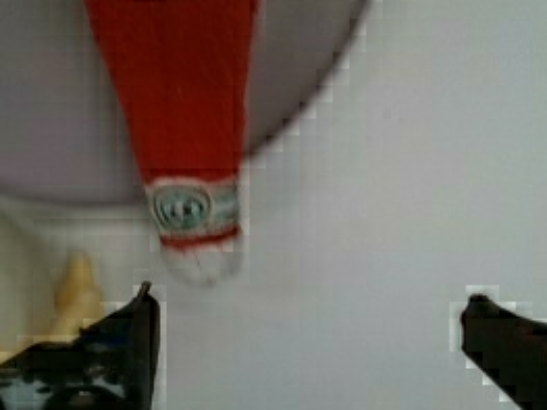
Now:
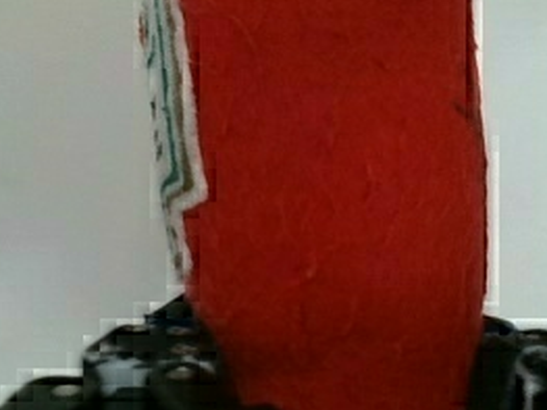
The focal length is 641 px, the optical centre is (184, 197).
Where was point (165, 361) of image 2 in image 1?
on the gripper
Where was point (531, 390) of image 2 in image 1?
on the gripper
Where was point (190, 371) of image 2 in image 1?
on the gripper
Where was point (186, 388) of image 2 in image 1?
on the gripper
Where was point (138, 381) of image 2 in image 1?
on the gripper
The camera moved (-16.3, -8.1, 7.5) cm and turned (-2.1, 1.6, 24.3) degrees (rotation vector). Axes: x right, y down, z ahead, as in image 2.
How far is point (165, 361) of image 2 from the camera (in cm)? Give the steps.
Same point in image 1: it moves with the camera, so can't triangulate
Estimated depth ≈ 11.6 cm
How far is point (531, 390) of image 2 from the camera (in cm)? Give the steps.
Same point in image 1: it moves with the camera, so can't triangulate
Estimated depth ≈ 11.5 cm
